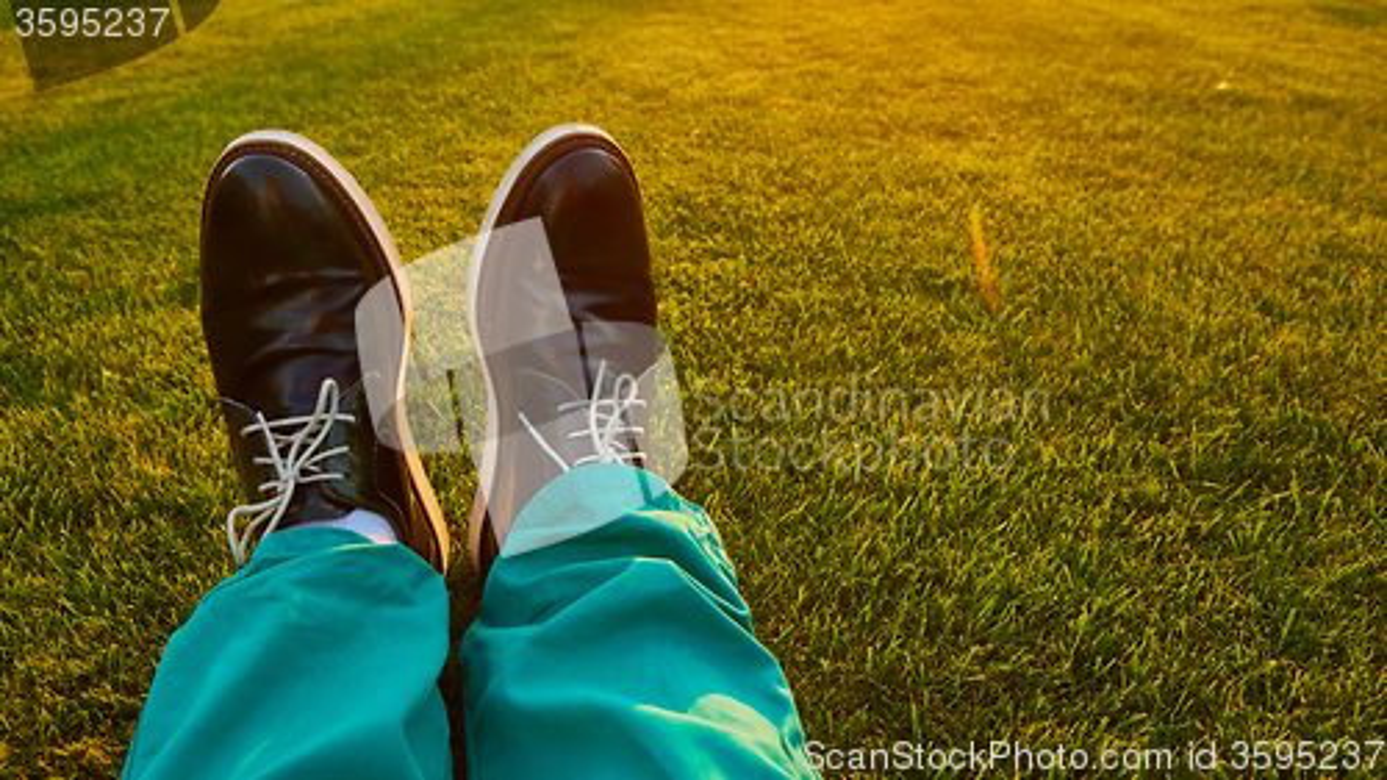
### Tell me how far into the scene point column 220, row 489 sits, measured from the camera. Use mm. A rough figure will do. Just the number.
456

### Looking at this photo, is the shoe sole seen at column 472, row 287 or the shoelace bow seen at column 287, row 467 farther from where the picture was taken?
shoe sole

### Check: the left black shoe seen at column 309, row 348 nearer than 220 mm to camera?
Nope

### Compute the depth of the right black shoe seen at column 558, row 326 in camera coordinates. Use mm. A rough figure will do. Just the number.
502

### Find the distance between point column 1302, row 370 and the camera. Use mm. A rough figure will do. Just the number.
550

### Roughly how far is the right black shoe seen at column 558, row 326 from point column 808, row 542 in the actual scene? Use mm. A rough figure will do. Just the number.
188

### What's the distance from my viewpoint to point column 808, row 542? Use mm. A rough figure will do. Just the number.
444

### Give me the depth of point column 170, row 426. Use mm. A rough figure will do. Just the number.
487

